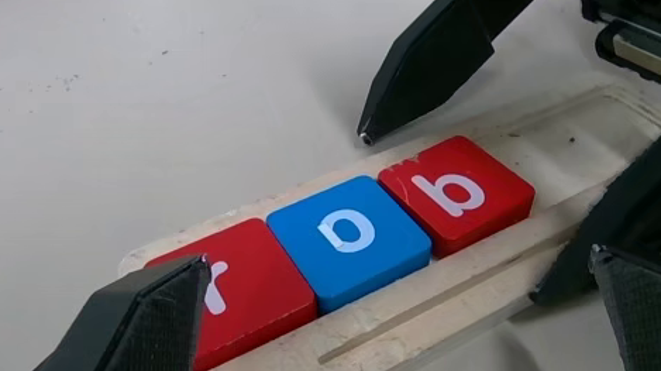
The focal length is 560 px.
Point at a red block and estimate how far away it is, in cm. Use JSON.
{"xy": [461, 195], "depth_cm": 15.0}
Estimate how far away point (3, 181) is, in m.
0.171
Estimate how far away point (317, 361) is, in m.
0.121
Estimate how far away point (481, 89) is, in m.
0.205
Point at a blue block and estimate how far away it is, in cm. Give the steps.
Pixel: (346, 258)
Opposite edges: (297, 264), (403, 211)
Size in the image = √((403 − 297)² + (264 − 211)²) = 119 px
True size ≈ 3.1 cm
Distance = focal length × true size / size in the image = 560 × 3.1 / 119 = 14.6 cm
